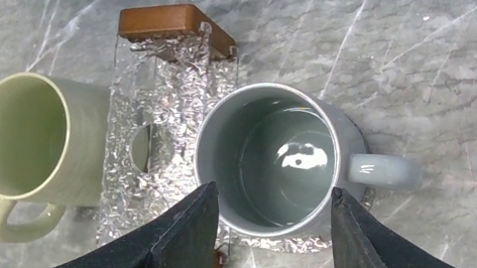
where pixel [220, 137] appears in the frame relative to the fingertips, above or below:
Above.
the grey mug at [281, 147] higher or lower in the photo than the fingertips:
Higher.
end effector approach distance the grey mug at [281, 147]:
134 mm.
